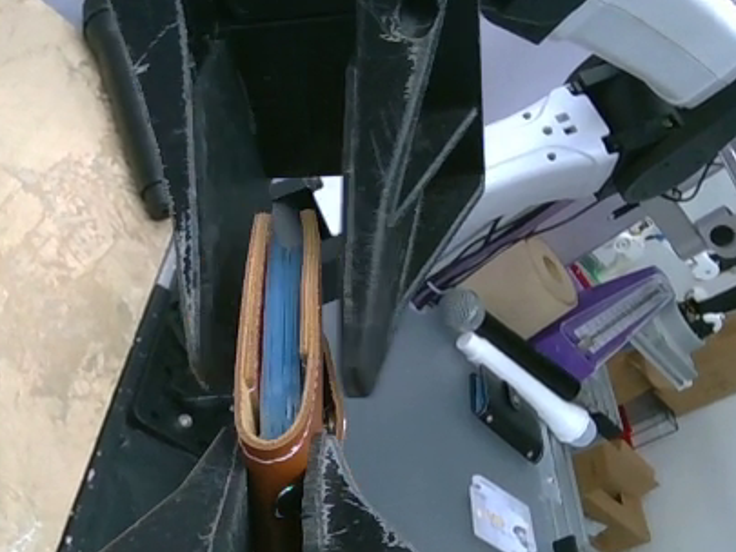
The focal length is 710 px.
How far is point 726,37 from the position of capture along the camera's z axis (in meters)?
0.396

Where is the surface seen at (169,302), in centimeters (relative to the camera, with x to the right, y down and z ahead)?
(-15.0, 2.0, 52.8)

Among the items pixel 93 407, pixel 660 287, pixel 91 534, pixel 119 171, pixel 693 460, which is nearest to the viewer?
pixel 91 534

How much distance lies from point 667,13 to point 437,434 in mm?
454

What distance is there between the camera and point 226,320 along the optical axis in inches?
6.63

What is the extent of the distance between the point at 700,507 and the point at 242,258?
2.762 metres

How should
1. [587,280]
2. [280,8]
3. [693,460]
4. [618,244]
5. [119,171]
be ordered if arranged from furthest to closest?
[693,460] > [618,244] > [587,280] > [119,171] > [280,8]

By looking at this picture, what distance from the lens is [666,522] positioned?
8.404 feet

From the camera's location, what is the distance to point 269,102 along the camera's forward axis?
0.623 feet

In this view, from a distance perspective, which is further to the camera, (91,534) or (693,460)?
(693,460)

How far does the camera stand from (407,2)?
0.478 feet

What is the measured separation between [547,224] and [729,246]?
0.202 metres

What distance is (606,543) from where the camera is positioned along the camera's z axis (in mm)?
2518

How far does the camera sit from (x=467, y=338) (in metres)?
0.827

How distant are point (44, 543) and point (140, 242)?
257mm

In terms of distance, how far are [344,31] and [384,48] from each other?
0.115ft

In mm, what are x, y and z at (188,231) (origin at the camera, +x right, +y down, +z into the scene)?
(-41, -10, 158)

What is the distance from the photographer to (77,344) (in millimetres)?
448

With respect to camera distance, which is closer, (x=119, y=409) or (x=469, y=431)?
(x=119, y=409)

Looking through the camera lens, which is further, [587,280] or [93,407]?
[587,280]

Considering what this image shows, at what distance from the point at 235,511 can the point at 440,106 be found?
0.383ft

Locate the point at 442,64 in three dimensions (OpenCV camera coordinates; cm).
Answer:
(1.7, -5.0, 17.5)

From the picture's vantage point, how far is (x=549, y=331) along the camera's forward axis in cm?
93.2
